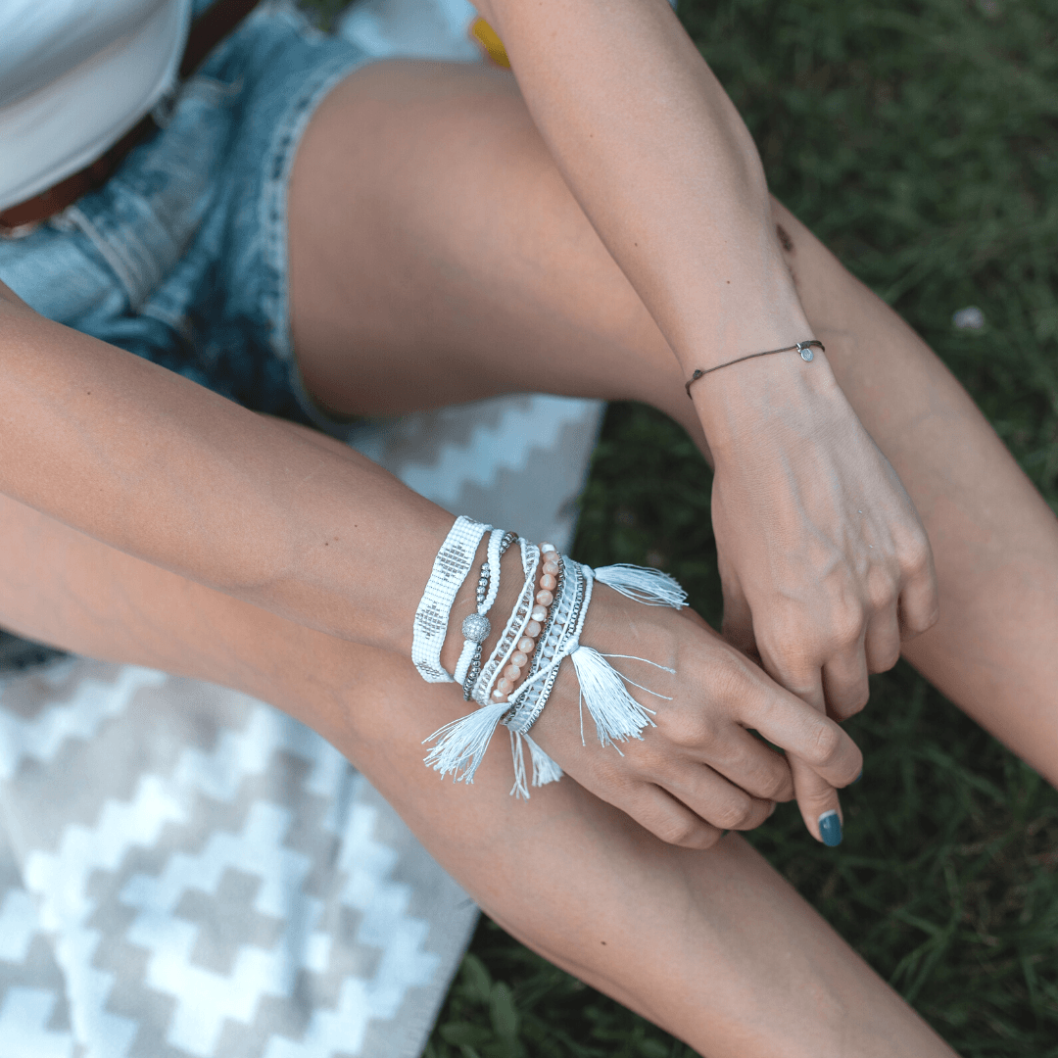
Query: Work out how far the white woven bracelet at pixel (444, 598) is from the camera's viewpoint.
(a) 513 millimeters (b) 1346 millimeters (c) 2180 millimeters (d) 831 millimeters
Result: (a)
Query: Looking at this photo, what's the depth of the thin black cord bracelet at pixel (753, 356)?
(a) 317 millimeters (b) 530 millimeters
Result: (b)
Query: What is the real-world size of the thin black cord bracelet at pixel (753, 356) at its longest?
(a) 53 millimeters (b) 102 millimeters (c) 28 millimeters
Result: (a)
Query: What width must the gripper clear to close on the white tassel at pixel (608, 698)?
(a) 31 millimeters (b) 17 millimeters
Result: (b)
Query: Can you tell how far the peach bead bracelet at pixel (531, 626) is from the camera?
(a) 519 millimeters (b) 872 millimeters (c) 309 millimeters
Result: (a)
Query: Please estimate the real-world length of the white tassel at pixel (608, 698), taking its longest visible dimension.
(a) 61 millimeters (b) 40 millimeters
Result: (b)
